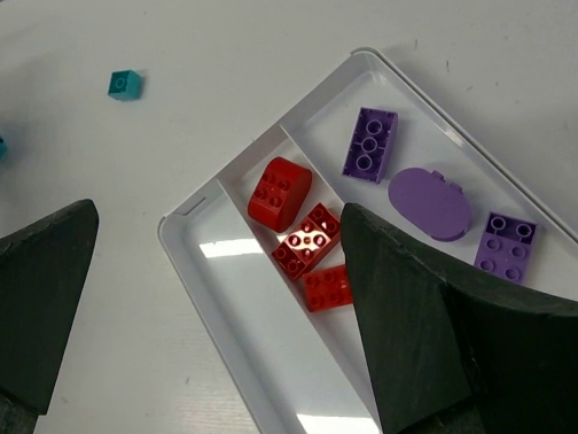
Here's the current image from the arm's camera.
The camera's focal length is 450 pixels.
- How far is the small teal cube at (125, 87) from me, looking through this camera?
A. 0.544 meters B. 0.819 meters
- A
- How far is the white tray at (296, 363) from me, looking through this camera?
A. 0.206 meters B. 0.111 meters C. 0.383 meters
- C
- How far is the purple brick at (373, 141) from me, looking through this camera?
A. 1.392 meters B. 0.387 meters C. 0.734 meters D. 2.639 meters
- B
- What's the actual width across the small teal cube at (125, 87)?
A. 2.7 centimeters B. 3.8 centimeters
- B
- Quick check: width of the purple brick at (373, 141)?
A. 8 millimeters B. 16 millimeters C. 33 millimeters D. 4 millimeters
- C
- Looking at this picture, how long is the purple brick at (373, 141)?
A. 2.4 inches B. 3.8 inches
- A
